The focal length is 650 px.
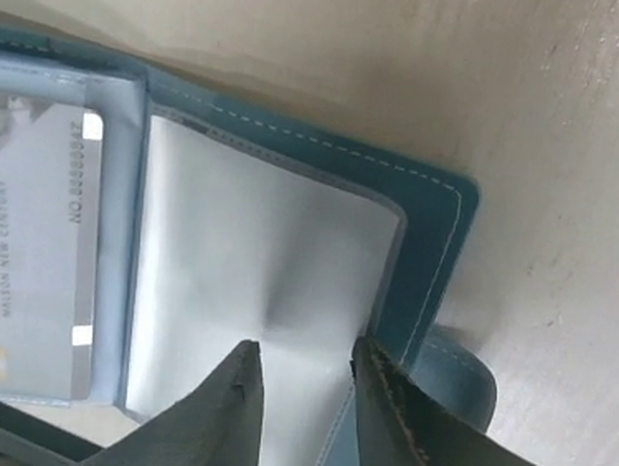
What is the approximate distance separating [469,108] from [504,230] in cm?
2.8

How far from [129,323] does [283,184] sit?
0.199 feet

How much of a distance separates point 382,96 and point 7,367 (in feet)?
0.392

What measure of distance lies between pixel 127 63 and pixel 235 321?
0.212ft

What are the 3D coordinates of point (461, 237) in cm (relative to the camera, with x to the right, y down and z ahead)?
(3.3, 0.1, 13.9)

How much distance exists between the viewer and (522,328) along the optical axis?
147 mm

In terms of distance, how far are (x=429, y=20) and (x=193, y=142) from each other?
0.055 m

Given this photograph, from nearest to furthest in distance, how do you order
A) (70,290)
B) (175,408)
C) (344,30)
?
(175,408)
(344,30)
(70,290)

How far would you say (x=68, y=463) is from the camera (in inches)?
8.75

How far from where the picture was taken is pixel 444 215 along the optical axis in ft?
0.447

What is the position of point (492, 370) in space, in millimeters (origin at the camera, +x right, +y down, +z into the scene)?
(44, 33, 154)

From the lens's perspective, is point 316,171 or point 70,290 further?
point 70,290

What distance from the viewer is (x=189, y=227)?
5.89 inches

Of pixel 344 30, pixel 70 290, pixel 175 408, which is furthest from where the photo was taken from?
pixel 70 290

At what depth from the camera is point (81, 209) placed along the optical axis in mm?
148

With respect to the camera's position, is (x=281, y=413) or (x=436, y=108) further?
(x=281, y=413)

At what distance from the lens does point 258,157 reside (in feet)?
0.453

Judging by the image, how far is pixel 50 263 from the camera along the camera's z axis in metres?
0.155

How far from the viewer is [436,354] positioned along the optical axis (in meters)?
0.151

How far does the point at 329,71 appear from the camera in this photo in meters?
0.137

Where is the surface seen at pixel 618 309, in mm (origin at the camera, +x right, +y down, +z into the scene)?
(68, 17, 139)

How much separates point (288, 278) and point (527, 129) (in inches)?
2.35

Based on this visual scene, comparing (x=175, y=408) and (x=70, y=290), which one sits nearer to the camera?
(x=175, y=408)
